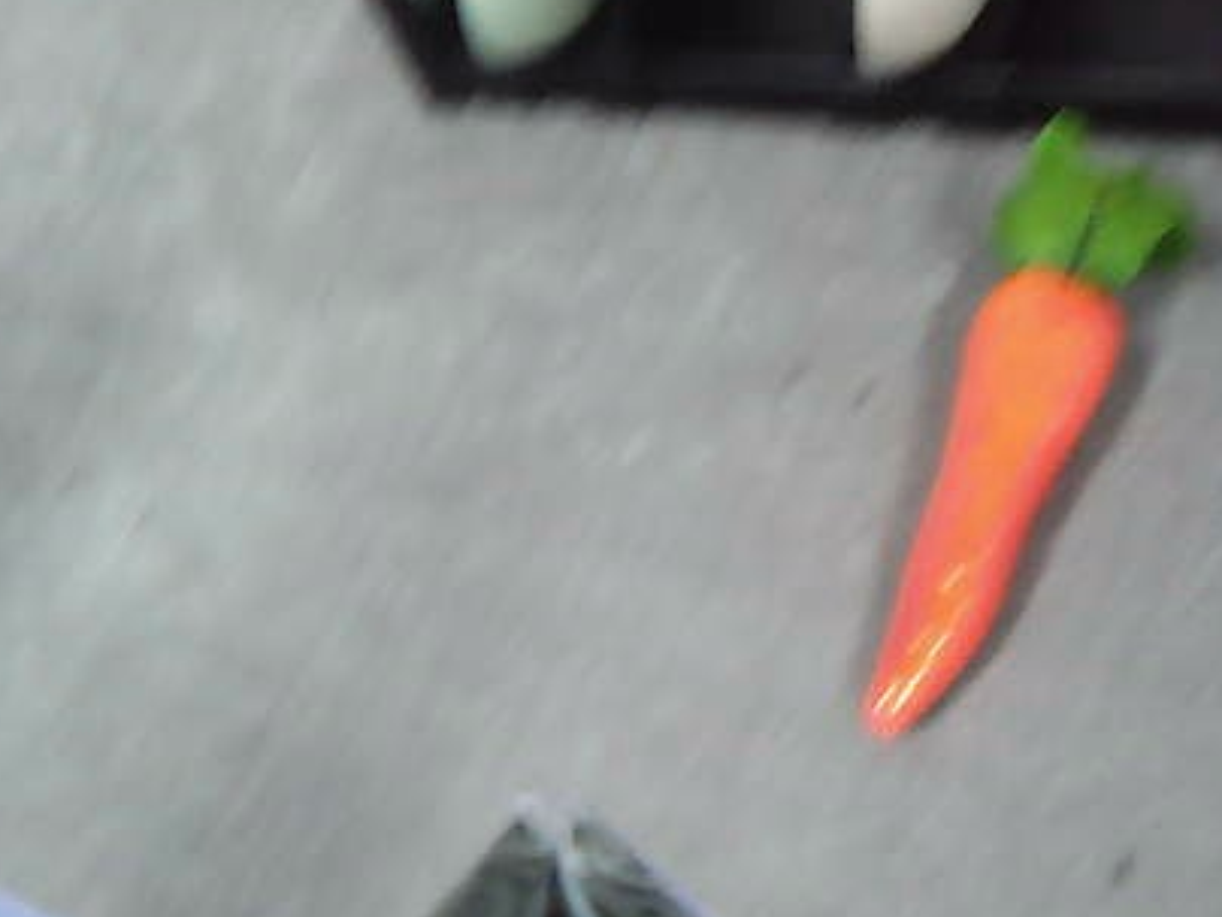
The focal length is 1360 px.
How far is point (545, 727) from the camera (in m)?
0.410
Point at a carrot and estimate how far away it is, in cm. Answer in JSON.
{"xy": [1081, 231], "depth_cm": 38.3}
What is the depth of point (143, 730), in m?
0.456
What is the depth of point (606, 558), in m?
0.429
